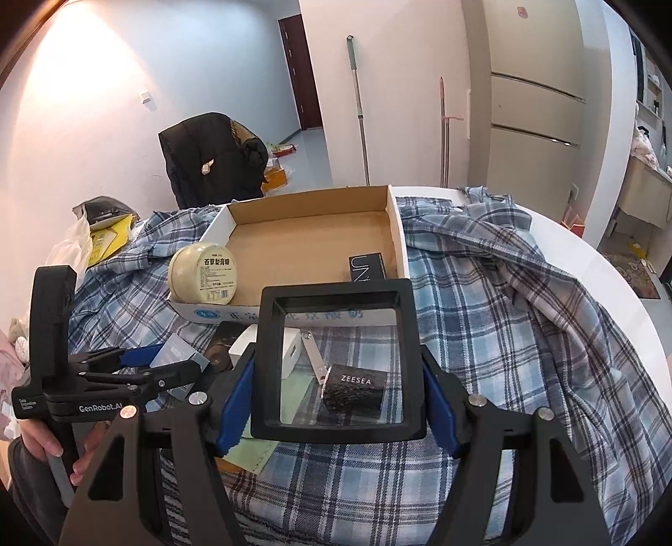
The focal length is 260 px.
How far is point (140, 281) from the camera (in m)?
0.34
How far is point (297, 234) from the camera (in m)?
0.33
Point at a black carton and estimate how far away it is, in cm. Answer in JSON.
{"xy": [368, 267], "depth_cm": 25.2}
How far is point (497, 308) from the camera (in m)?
0.21
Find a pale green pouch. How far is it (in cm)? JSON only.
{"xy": [256, 450], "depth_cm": 12.7}
